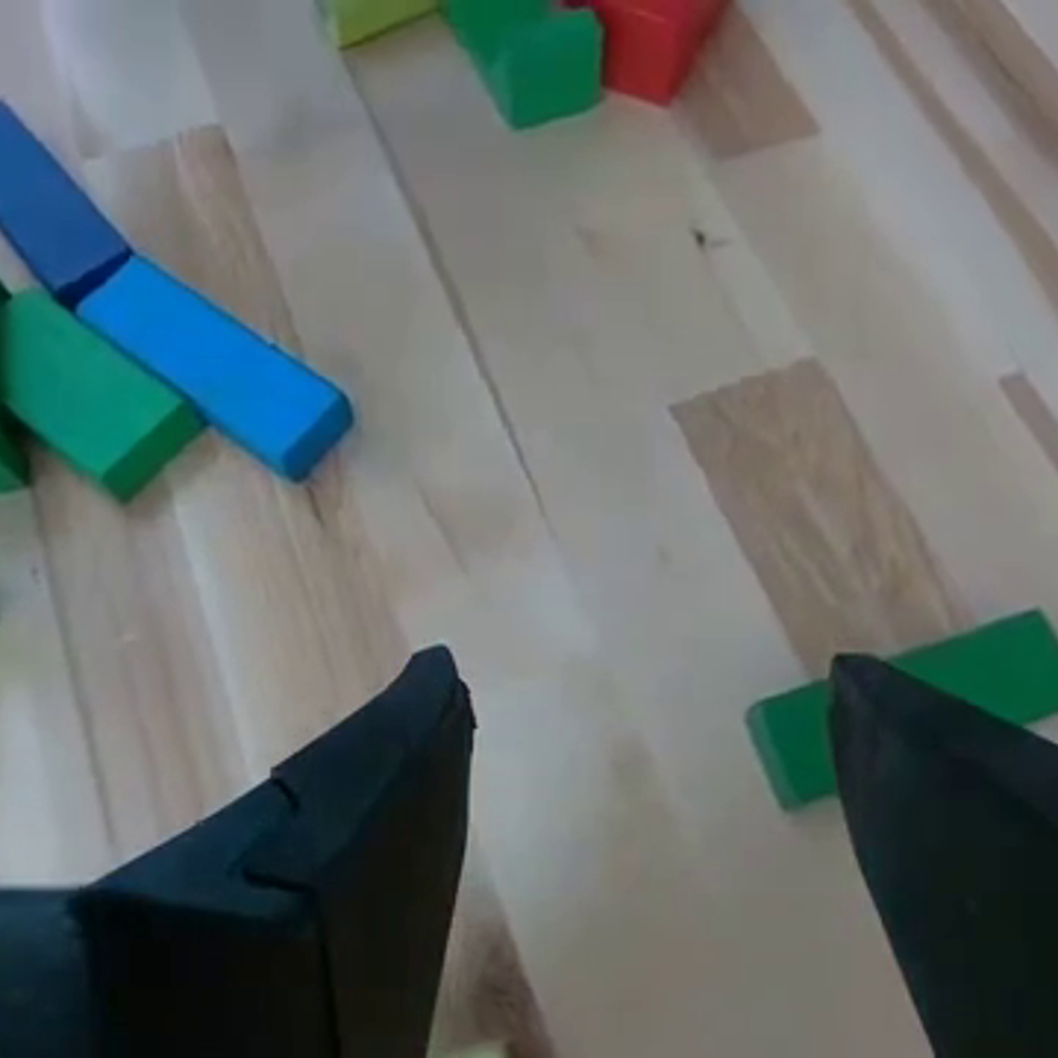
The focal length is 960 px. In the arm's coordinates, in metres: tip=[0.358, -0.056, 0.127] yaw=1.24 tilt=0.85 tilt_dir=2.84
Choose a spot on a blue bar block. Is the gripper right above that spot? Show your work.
Blue bar block: pixel (268, 401)
Where the gripper would land: (630, 876)
Offset right in the image ~ -0.088 m
Offset up in the image ~ 0.111 m
Image right, in the arm's axes = (cos(yaw), sin(yaw)) = (cos(1.24), sin(1.24)) = (0.325, 0.946)
Image up, in the arm's axes = (-sin(yaw), cos(yaw)) = (-0.946, 0.325)
Move = offset right * image right + offset up * image up = -0.088 * (0.325, 0.946) + 0.111 * (-0.946, 0.325) = (-0.134, -0.047) m
New position = tip + move = (0.358, -0.056) + (-0.134, -0.047) = (0.224, -0.103) m
Length of the move = sqrt((-0.134)**2 + (-0.047)**2) = 0.142 m
Lined up (within 0.02 m)? 0.142 >= 0.02, so no
